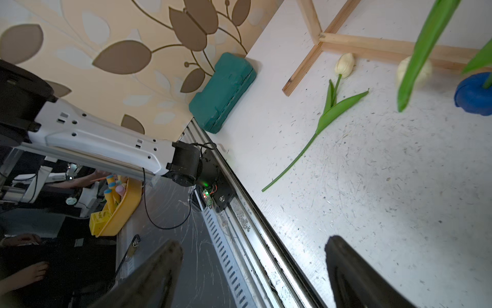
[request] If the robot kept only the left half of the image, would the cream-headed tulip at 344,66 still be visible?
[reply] no
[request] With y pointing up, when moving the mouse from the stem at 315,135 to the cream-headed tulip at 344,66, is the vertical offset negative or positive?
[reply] positive
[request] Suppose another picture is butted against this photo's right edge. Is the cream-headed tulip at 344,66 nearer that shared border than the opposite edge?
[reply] yes
